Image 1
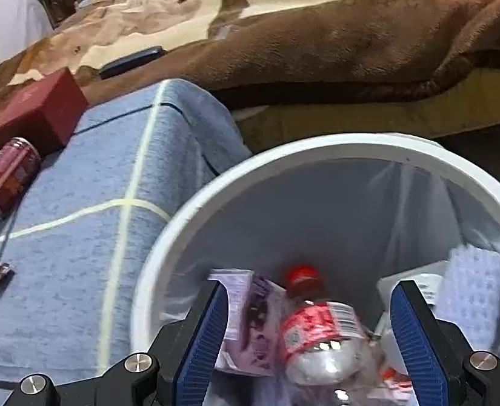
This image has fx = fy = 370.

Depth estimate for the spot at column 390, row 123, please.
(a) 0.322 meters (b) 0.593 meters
(b)

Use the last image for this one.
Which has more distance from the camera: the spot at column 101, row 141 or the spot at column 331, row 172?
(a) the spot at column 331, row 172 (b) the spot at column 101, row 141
(b)

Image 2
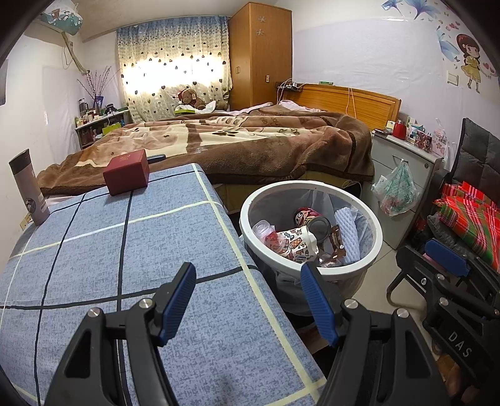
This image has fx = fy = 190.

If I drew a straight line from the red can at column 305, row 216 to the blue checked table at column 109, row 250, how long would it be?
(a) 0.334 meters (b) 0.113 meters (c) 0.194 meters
(a)

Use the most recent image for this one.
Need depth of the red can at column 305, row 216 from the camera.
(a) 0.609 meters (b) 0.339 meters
(b)

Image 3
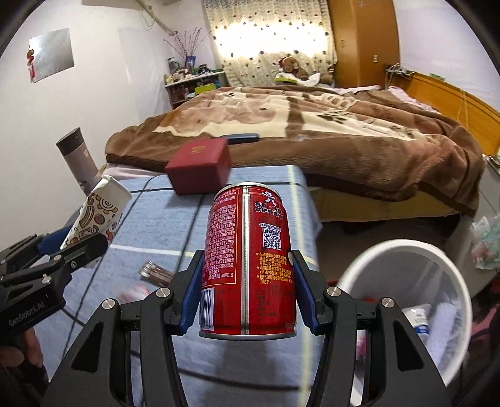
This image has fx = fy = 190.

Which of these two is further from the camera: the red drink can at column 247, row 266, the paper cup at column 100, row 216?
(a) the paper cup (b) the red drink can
(a)

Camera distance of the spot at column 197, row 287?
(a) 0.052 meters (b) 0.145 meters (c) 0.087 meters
(c)

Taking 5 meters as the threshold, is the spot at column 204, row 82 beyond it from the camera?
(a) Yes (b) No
(b)

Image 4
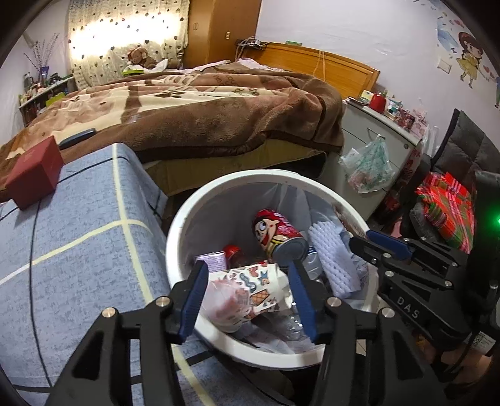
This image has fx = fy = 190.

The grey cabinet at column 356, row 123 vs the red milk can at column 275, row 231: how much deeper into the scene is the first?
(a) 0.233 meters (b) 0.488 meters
(b)

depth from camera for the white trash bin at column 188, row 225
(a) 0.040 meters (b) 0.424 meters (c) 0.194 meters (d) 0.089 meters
(c)

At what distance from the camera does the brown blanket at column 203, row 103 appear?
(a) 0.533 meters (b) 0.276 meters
(a)

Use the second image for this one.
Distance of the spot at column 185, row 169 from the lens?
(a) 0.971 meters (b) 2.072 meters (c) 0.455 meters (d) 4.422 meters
(c)

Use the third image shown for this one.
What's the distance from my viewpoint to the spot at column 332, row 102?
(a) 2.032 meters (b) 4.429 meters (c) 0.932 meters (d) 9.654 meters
(c)

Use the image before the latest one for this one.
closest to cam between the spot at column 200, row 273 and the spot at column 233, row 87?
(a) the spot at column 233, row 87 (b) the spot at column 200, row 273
(b)

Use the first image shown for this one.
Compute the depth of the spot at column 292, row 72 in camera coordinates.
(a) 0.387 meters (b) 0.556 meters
(b)

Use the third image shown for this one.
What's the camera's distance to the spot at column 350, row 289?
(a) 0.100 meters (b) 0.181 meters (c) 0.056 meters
(b)

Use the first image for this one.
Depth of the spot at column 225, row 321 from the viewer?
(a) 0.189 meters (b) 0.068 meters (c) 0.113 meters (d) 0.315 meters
(c)

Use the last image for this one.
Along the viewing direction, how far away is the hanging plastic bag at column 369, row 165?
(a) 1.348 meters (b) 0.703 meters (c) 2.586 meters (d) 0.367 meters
(b)

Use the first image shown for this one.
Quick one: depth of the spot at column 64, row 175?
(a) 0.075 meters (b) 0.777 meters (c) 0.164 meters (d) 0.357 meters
(d)

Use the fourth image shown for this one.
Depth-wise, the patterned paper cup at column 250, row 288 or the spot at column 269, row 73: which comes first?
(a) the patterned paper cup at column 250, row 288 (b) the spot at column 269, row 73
(a)

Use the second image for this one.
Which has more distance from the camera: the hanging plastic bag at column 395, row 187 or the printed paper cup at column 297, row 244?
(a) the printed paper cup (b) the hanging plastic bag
(b)

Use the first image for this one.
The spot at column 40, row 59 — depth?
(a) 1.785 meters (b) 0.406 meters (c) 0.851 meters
(c)

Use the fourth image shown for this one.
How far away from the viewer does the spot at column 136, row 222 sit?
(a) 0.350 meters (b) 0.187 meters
(b)

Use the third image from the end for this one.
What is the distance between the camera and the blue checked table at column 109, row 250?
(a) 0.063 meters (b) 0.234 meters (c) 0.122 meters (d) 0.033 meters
(b)

